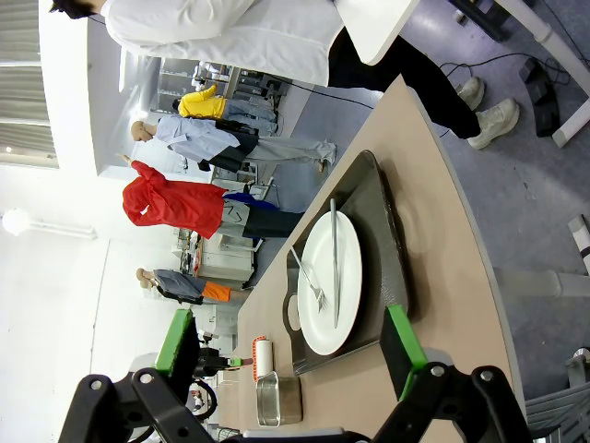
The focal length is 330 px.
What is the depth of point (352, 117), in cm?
246.9
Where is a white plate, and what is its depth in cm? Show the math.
Position in the image: (324, 339)
Endpoints: (330, 213), (330, 353)
Span in pixels = 353 − 213 = 140 px
True span ≈ 25.0 cm
Depth = focal length × true span ÷ span in pixels = 330 × 25.0 ÷ 140 = 58.9 cm
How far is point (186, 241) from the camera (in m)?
5.124
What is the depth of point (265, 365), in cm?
84.3
